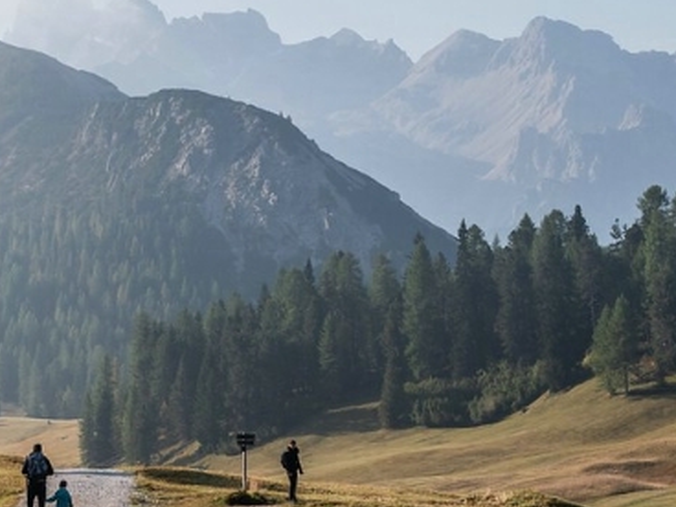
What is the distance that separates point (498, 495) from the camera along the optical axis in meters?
64.9

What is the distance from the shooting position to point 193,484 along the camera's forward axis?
6143 centimetres

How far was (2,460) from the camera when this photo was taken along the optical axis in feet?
248

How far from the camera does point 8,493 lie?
49.1 metres

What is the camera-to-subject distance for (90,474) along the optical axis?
205ft

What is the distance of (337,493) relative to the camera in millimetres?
59597

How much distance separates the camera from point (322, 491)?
59.6 metres
